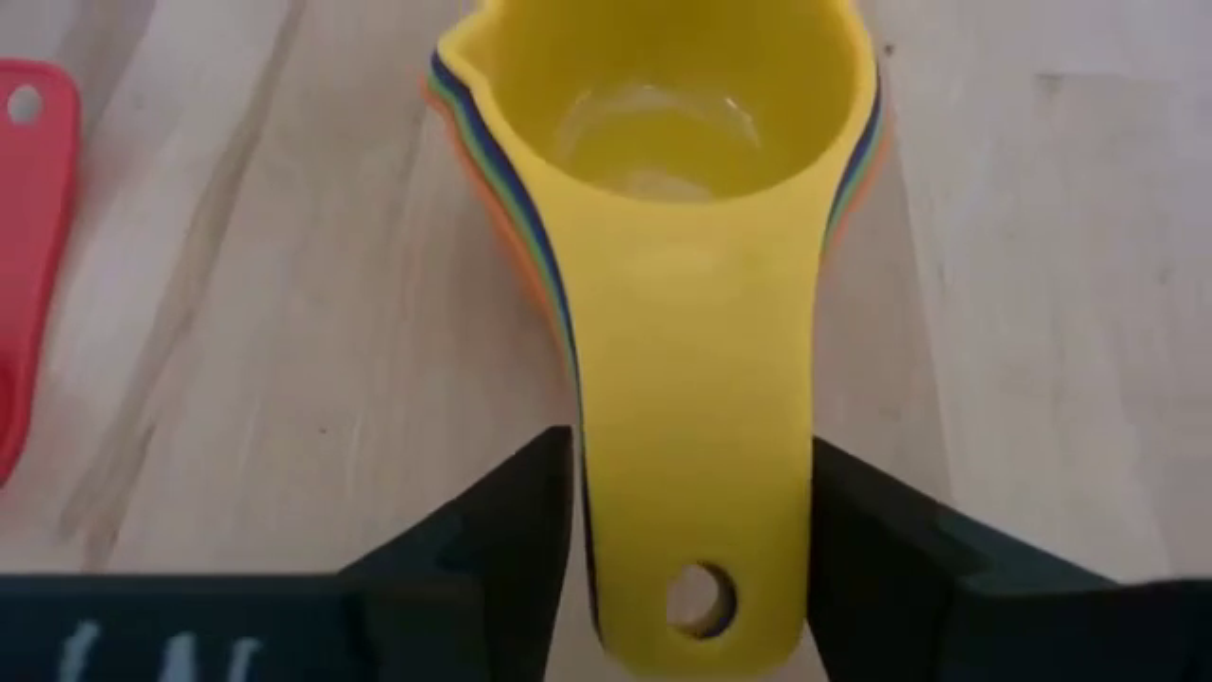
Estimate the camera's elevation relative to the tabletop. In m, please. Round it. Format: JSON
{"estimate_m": 0.14}

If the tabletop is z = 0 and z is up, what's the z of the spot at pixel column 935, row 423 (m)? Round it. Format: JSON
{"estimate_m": 0.00}

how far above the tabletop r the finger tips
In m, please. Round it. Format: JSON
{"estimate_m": 0.03}

